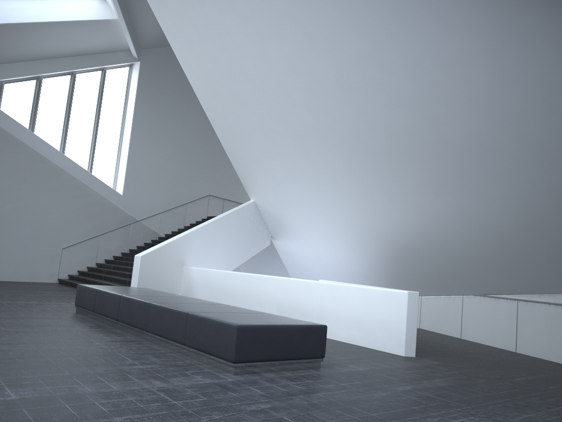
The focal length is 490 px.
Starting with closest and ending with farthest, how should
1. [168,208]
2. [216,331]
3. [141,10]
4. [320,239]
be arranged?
[216,331] < [320,239] < [141,10] < [168,208]

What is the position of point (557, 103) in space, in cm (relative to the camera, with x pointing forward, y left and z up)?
(665, -378, 147)

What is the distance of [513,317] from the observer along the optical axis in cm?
1045

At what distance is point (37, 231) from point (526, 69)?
16319 mm

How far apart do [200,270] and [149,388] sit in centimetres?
913

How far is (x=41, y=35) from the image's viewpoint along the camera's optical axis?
1619 cm

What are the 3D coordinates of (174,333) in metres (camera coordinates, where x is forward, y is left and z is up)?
(6.68, 1.46, -1.68)

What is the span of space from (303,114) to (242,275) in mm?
4194

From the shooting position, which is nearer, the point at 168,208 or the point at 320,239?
the point at 320,239

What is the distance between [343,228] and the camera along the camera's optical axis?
47.1 feet

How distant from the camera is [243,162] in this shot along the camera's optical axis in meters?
16.3

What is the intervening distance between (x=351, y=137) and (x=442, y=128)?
8.38 ft

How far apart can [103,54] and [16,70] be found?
12.2 ft

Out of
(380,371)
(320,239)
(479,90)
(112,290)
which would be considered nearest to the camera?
(380,371)

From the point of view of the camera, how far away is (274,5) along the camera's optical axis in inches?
373

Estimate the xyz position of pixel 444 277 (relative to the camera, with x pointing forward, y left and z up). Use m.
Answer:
(12.13, -4.07, -1.66)

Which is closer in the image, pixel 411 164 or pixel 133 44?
pixel 411 164

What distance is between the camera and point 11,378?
4.57 metres

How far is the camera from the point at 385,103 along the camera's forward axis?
9162 millimetres

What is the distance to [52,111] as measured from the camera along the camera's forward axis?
1841 centimetres

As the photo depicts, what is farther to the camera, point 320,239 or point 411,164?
point 320,239

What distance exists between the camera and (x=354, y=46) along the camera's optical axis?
869 cm

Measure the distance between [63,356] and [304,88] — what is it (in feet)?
24.1
